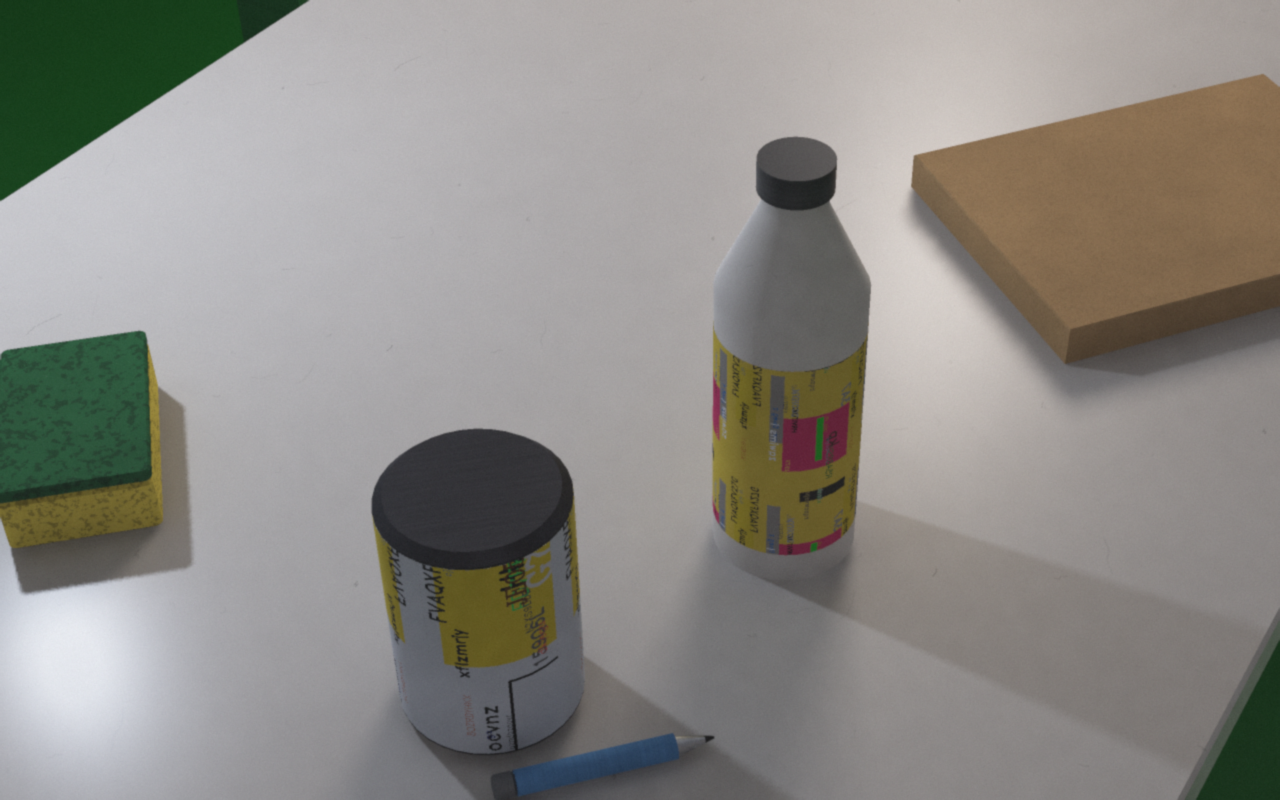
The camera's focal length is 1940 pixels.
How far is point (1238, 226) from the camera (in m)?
0.971
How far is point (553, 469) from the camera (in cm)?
71.2
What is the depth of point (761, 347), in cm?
74.1
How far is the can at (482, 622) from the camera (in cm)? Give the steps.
True size ≈ 12.6 cm
Edges: (466, 429), (493, 754)
Size in pixels = √((493 − 466)² + (754 − 429)²) = 326 px
Depth = focal length × true size / size in pixels = 1940 × 12.6 / 326 = 75.0 cm
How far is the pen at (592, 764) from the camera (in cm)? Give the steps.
True size ≈ 8.7 cm
Edges: (492, 788), (713, 737)
Size in pixels = √((713 − 492)² + (788 − 737)²) = 227 px
Depth = focal length × true size / size in pixels = 1940 × 8.7 / 227 = 74.4 cm
